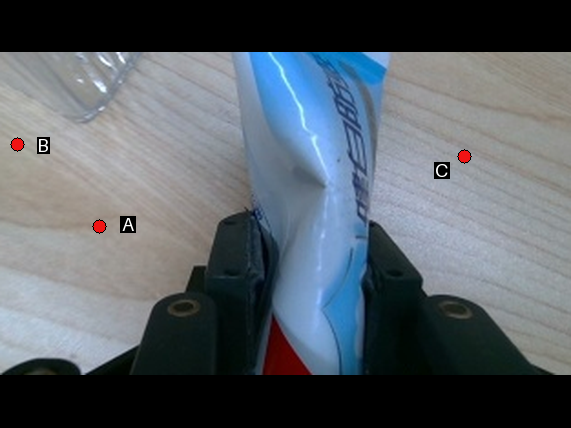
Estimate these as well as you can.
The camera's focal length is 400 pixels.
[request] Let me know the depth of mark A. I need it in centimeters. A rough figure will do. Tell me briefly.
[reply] Around 12 cm.
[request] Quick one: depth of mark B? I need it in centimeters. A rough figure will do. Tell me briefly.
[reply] 12 cm, roughly.
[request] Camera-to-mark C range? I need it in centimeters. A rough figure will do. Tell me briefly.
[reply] Its depth is about 13 cm.
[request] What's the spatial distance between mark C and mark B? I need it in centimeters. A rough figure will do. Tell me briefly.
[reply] About 14 cm.
